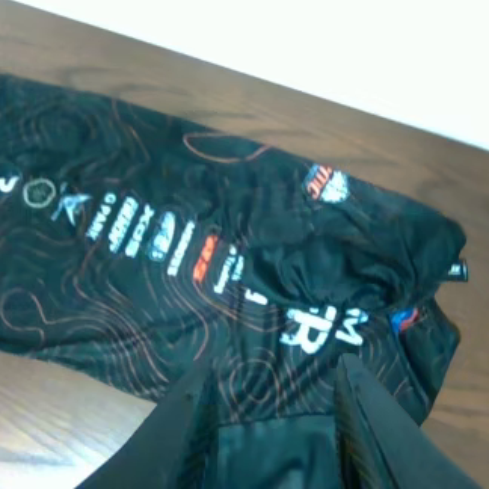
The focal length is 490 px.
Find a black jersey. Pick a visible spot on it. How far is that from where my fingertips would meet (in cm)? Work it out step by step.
Where the fingertips would meet: pixel (272, 395), depth ~ 9.5 cm
Black jersey: pixel (132, 245), depth ~ 59.9 cm
Forward = object depth - fingertip depth = 59.9 - 9.5 = 50.4 cm
Right of the fingertips ~ -17.2 cm
Down from the fingertips ~ 0.2 cm
Straight-line distance = sqrt(forward**2 + right**2 + down**2) = sqrt(50.4**2 + (-17.2)**2 + 0.2**2) = 53.3 cm
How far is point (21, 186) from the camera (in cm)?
63.3
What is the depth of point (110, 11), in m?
0.707
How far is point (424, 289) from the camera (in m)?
0.567
